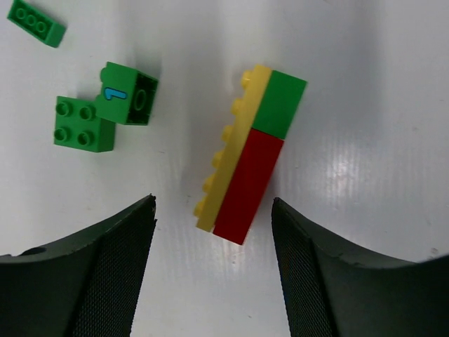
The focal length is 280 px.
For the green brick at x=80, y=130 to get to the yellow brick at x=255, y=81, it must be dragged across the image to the right.
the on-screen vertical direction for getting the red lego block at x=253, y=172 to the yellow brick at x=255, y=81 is up
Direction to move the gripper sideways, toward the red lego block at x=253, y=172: right.
